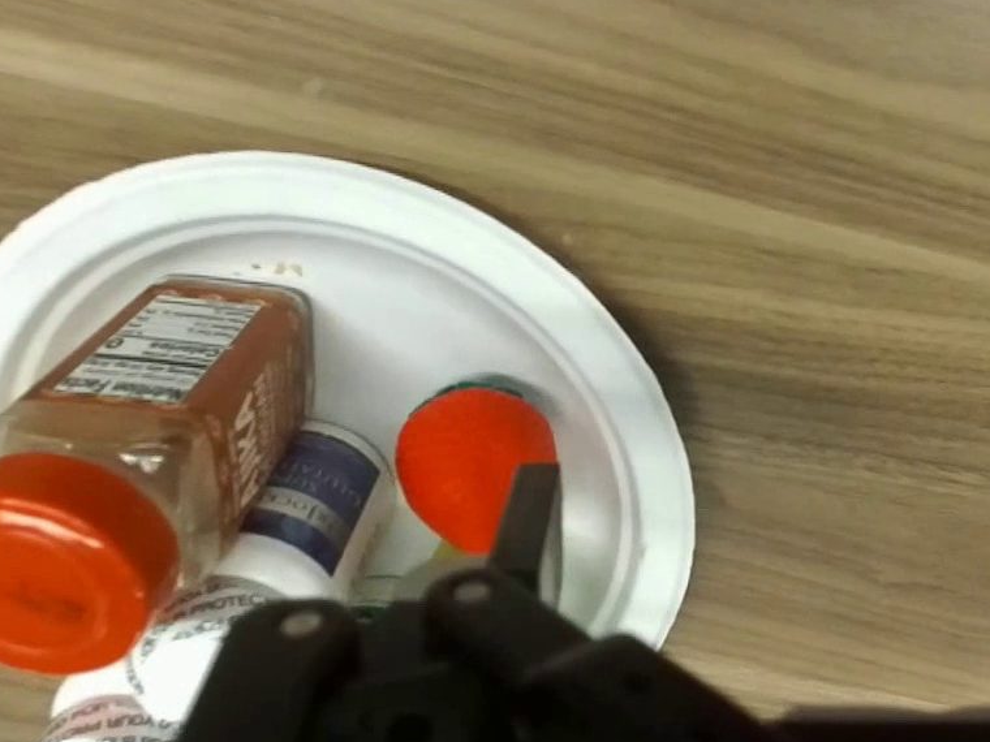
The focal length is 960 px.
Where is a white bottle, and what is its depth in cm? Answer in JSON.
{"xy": [302, 547], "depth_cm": 24.2}
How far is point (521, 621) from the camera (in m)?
0.109
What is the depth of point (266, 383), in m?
0.239
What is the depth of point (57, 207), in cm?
23.9
